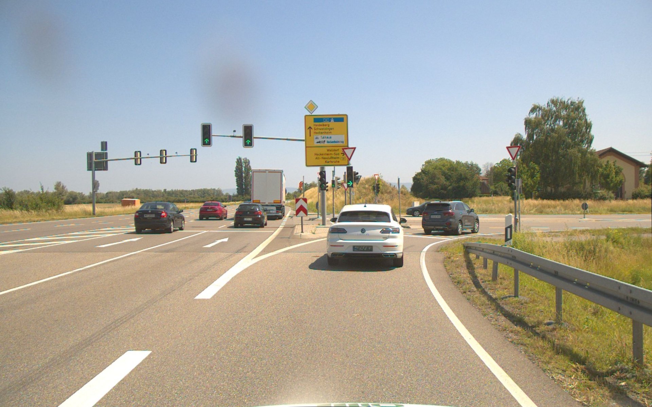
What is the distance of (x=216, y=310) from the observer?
7752 mm

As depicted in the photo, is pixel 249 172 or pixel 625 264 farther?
pixel 249 172

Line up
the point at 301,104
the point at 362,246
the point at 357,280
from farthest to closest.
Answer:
the point at 301,104 → the point at 362,246 → the point at 357,280

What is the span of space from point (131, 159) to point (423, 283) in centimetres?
4966

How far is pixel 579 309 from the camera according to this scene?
27.1 ft

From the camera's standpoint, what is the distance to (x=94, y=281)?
34.8ft

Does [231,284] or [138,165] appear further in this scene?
[138,165]

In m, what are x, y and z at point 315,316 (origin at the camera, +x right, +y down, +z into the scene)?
(-0.21, 1.50, 7.41)

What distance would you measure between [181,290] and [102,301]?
1315mm

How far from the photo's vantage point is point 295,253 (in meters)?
16.1

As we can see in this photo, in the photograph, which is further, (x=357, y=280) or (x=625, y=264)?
(x=625, y=264)

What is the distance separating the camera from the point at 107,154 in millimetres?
54954

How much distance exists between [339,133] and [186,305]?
85.7 ft

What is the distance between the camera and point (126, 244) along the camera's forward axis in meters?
19.8

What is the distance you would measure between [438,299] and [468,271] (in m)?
4.05

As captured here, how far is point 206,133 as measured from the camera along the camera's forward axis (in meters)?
33.0

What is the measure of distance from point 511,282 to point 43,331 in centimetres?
797

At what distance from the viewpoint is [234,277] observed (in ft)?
36.4

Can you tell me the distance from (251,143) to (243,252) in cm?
1752

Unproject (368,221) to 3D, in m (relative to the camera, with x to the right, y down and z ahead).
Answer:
(0.83, 0.45, 12.09)

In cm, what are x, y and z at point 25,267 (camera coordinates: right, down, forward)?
(-711, 149, 1273)

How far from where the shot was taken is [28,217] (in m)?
41.9

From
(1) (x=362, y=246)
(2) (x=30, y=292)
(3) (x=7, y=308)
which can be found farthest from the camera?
(1) (x=362, y=246)
